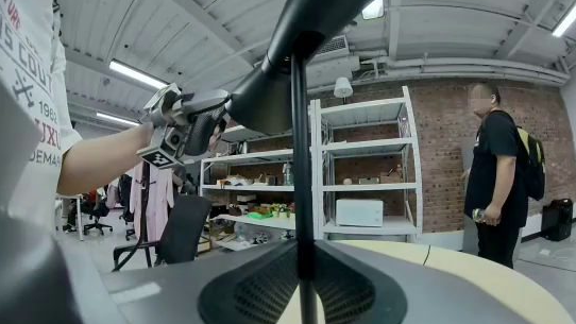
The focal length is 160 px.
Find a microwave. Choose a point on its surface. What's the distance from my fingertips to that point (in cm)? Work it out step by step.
Where the fingertips would meet: at (297, 238), depth ≈ 10.7 cm
Microwave: at (357, 212), depth ≈ 141.4 cm
Ahead = object depth - fingertip depth = 141.4 - 10.7 = 130.7 cm
Right of the fingertips ≈ 46.8 cm
Down from the fingertips ≈ 40.6 cm
Straight-line distance = sqrt(ahead^2 + right^2 + down^2) = sqrt(130.7^2 + 46.8^2 + 40.6^2) = 144.6 cm
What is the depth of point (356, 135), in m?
2.12
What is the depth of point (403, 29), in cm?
142.9
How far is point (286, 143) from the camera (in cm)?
243.2
